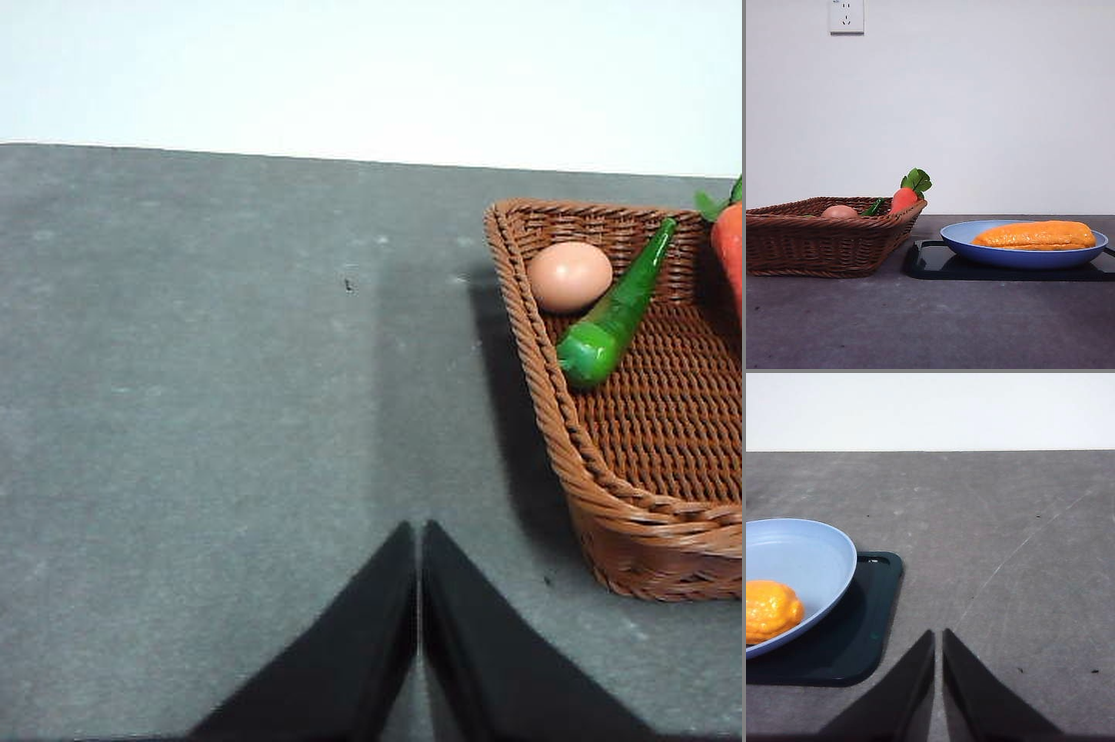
Query: Tell me how far into the scene the green pepper at pixel (613, 309) sits, measured from the camera. Round it.
Result: 37 cm
Query: I want to know how far the basket at pixel (718, 528) is from the camera. Round it.
Result: 21 cm
Query: Distance of the egg at pixel (571, 277) from the lens? Round it.
Result: 41 cm
Query: Give an estimate of the distance between the green pepper at pixel (613, 309) and the egg at pixel (571, 277). Round it.
Result: 4 cm
Query: Estimate the camera's range to the spot at (514, 525). Round it.
Result: 29 cm
Query: For this image, determine the depth of the spot at (522, 446). Round it.
Result: 34 cm
Query: From where the camera stands, is the spot at (676, 189) or the spot at (456, 464) closer?
Result: the spot at (456, 464)
Query: Looking at this photo, would you say the spot at (682, 125) is nearer to the camera than the spot at (674, 531)? True or false?
Result: false
